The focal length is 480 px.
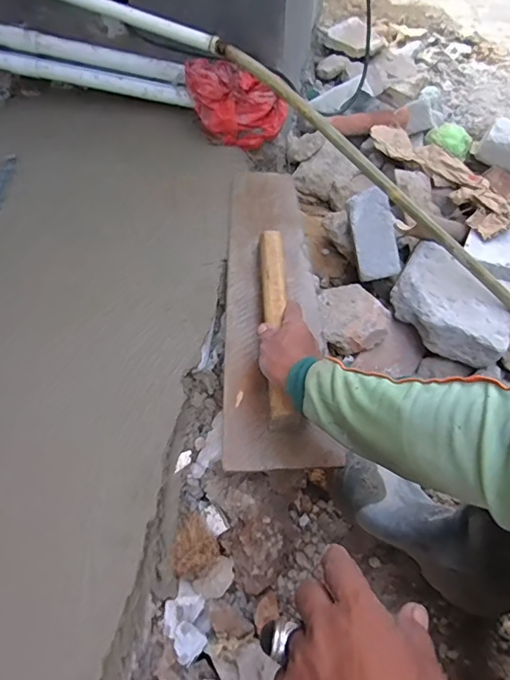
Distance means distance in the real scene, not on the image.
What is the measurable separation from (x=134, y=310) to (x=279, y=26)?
54.9 centimetres

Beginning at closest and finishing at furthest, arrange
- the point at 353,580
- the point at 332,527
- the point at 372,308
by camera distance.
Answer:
the point at 353,580, the point at 332,527, the point at 372,308

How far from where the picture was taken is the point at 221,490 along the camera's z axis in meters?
0.63

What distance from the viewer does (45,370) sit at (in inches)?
27.43

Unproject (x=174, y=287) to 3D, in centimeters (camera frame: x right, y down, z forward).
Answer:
(-12.3, -8.1, 73.9)

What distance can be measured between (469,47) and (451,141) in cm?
85.6

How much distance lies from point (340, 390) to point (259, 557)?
0.28 m

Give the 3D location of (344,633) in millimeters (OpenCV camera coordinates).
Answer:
(51, 168, 275)

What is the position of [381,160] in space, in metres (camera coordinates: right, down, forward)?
(0.289, -0.409, 1.100)

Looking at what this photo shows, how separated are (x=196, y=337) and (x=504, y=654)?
0.58m

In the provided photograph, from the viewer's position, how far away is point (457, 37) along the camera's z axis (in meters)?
1.80

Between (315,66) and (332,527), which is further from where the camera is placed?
(315,66)

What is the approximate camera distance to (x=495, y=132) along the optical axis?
3.600ft

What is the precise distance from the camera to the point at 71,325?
72.7cm

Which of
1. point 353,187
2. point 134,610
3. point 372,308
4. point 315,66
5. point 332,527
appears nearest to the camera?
point 134,610

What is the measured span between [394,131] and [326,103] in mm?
231

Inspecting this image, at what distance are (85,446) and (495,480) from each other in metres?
0.49

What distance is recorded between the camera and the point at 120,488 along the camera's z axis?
598 millimetres

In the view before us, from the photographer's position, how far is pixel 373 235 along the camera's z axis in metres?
0.86

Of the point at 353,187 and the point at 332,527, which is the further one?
the point at 353,187

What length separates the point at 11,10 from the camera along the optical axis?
0.87 metres

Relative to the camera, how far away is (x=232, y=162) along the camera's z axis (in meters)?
0.91

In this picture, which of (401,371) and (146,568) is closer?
(146,568)
